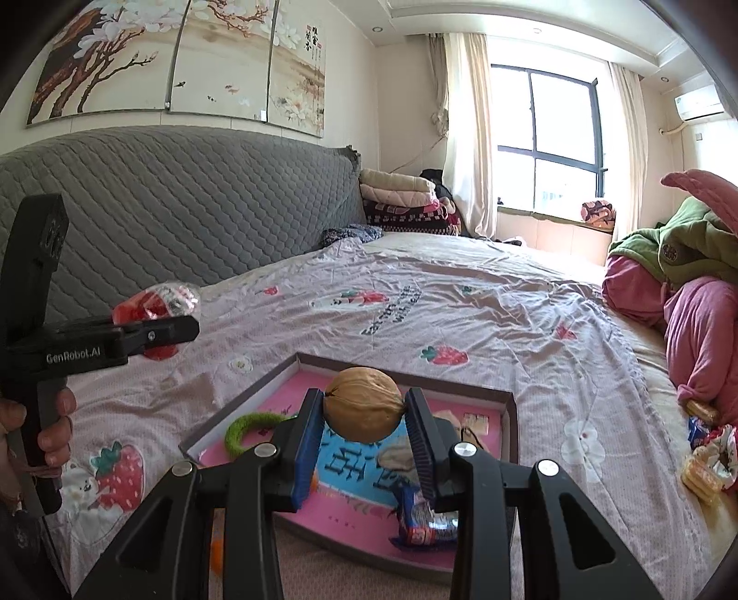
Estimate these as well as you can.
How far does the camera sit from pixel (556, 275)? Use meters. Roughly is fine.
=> About 0.82 meters.
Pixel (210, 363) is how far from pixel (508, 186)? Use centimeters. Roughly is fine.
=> Close to 343 centimeters.
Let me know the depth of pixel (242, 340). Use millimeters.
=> The depth is 464 millimeters.
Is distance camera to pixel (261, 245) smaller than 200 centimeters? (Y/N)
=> Y
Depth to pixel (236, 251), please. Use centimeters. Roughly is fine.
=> About 91 centimeters.
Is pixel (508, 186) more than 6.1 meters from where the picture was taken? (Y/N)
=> N
